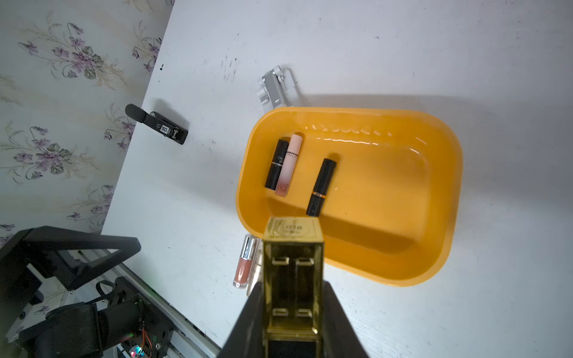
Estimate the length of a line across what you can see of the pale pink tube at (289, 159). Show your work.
Real size ≈ 8.9 cm
Edge pixels: (280, 195), (297, 135)
Size in pixels = sqrt((297 - 280)^2 + (195 - 135)^2) = 62 px
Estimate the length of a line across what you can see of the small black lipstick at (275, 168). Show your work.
Real size ≈ 7.4 cm
Edge pixels: (269, 188), (284, 140)
Size in pixels = sqrt((284 - 269)^2 + (188 - 140)^2) = 50 px
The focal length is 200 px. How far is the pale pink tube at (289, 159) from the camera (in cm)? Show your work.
Distance from the camera = focal length * real size / size in pixels = 200 * 8.9 / 62 = 28.7 cm
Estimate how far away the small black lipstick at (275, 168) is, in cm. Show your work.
Distance from the camera = focal length * real size / size in pixels = 200 * 7.4 / 50 = 29.6 cm
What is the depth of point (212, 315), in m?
0.34
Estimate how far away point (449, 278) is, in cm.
22.2
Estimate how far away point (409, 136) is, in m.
0.24
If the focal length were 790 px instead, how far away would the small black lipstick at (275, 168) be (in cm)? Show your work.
Distance from the camera = focal length * real size / size in pixels = 790 * 7.4 / 50 = 116.9 cm
